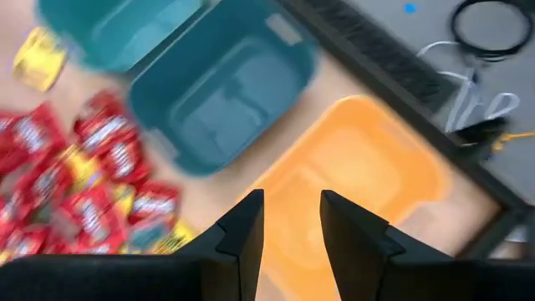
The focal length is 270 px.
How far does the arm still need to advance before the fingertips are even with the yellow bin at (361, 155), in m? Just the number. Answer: 0.232
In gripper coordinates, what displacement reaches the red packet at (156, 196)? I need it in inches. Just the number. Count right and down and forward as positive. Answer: (-6.3, 4.9, 8.6)
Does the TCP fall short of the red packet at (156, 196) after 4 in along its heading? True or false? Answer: true
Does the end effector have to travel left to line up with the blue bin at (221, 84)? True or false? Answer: true
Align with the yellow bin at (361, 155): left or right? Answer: right
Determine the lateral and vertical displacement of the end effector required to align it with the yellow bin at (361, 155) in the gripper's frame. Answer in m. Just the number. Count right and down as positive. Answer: (0.108, 0.071)
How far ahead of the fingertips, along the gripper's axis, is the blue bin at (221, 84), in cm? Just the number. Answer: 29.2
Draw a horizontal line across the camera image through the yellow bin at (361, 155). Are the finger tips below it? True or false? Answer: true
